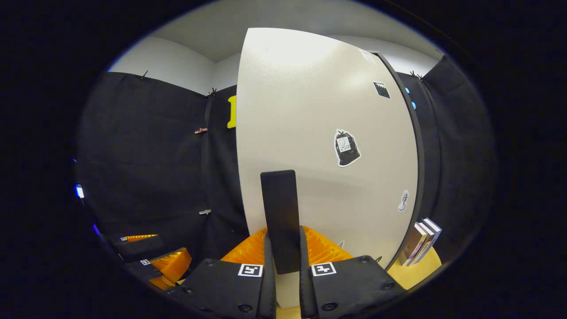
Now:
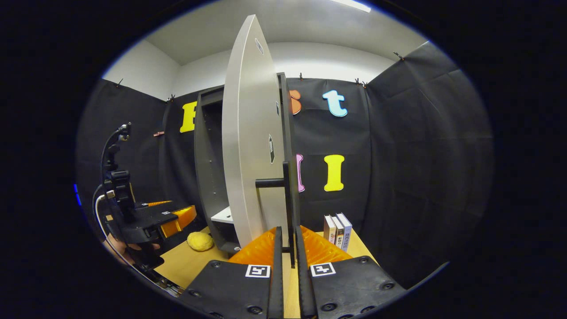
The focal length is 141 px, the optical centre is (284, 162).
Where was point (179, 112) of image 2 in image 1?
[224, 106]
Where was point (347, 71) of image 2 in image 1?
[399, 64]
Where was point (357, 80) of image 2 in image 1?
[412, 73]
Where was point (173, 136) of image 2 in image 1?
[218, 133]
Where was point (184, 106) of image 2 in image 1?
[230, 99]
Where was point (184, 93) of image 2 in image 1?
[226, 86]
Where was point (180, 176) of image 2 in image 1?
[231, 179]
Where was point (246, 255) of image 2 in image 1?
on the gripper
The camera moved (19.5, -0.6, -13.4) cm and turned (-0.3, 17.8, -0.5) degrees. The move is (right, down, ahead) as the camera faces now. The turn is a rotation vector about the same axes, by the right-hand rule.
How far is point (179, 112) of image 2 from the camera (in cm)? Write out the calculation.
In image 1: (224, 106)
Lens distortion: too large to triangulate
Depth ≈ 84.0 cm
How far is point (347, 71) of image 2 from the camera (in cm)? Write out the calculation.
In image 1: (399, 64)
Lens distortion: too large to triangulate
Depth ≈ 98.6 cm
